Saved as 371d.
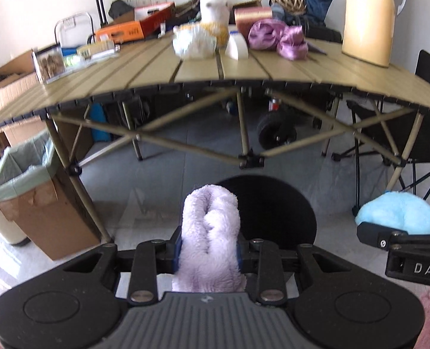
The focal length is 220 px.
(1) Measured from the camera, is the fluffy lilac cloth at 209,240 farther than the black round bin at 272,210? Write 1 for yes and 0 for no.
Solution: 0
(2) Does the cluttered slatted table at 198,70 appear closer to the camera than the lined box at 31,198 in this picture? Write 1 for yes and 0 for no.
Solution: 1
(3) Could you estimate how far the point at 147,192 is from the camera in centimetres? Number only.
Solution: 80.4
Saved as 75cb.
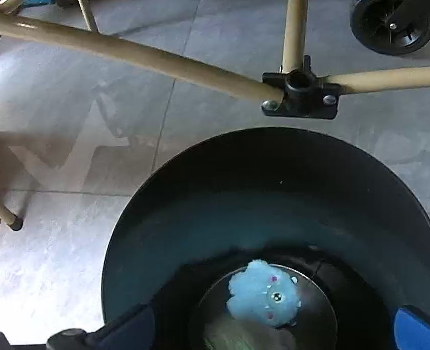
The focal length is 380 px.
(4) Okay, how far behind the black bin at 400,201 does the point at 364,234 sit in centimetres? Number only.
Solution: 3.8
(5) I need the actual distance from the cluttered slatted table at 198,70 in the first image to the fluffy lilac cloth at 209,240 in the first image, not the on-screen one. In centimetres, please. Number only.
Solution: 23.8
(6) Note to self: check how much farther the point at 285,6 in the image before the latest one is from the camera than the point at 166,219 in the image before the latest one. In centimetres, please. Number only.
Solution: 15.1
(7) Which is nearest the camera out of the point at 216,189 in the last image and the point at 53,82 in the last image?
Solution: point at 216,189 in the last image
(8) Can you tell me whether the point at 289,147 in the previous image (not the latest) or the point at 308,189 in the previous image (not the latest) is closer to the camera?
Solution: point at 289,147 in the previous image (not the latest)
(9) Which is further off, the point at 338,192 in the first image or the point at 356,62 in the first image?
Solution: point at 338,192 in the first image
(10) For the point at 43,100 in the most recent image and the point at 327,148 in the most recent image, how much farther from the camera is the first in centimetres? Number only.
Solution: 43.4
